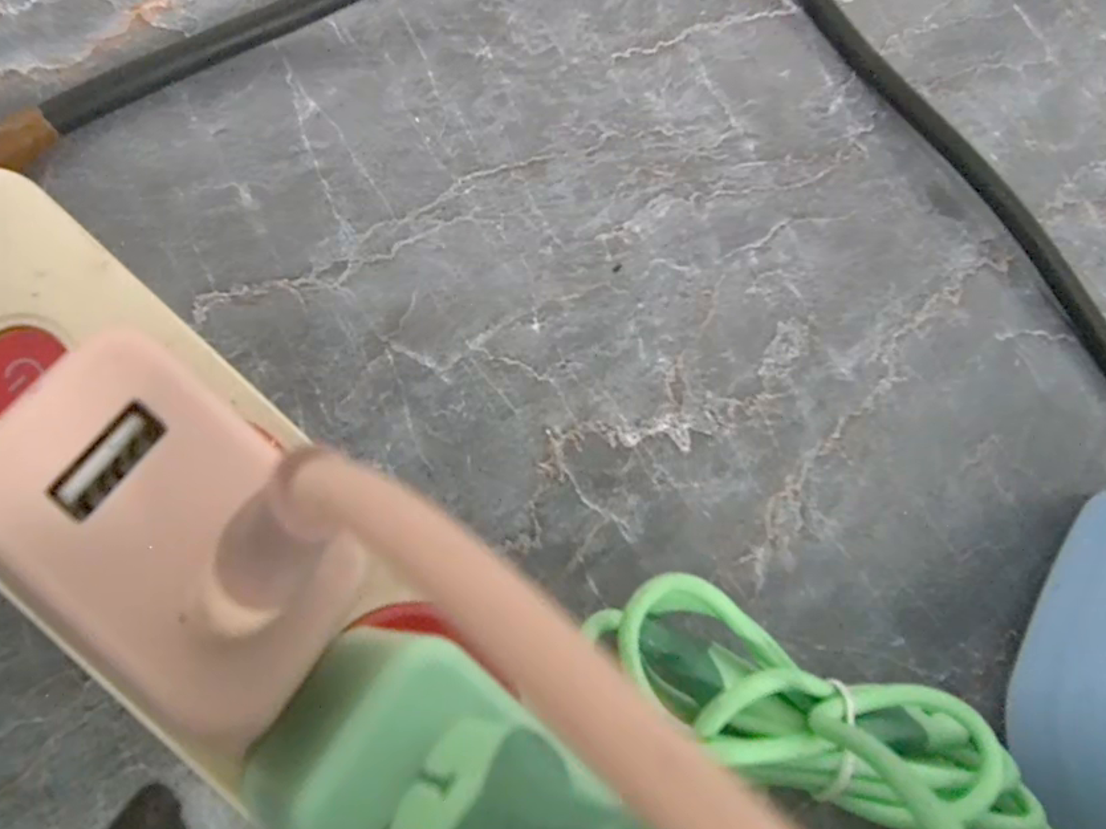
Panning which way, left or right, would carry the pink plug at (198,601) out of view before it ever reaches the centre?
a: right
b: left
a: right

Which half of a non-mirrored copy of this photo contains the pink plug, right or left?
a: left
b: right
a: left

